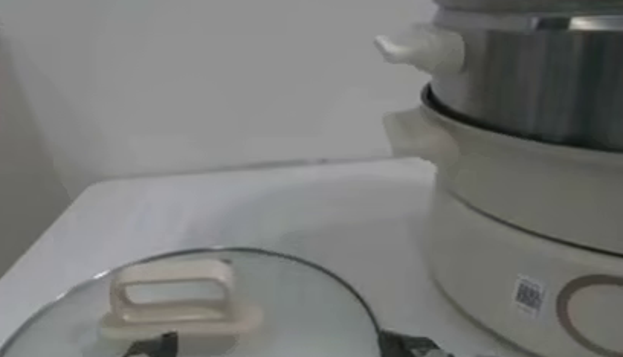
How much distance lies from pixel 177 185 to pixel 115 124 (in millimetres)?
121

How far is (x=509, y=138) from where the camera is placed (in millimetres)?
289

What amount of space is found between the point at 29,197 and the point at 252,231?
38.4cm

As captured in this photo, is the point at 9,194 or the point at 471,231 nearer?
the point at 471,231

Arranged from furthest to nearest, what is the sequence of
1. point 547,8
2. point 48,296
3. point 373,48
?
point 373,48 > point 48,296 > point 547,8

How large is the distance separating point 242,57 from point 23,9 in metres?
0.279

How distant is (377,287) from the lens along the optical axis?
16.39 inches

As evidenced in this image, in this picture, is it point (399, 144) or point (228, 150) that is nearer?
point (399, 144)

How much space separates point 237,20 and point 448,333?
44.8 centimetres

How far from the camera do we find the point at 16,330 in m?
0.375

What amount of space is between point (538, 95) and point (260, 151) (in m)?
0.454

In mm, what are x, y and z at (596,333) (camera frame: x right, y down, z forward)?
(159, 88, 293)

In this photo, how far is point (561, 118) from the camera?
270mm

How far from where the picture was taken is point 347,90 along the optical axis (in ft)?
2.194

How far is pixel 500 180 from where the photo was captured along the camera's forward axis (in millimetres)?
311

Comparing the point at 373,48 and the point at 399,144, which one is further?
the point at 373,48

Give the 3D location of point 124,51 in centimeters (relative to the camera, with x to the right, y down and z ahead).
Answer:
(-24.0, -16.3, 63.2)

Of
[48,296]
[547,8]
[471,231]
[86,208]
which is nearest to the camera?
[547,8]

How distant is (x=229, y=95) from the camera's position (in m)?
0.661

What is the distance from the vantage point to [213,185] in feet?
2.124

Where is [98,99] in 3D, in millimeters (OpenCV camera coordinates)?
(-284, -105, 650)

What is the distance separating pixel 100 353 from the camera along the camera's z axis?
0.343 meters

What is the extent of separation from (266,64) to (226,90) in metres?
0.061
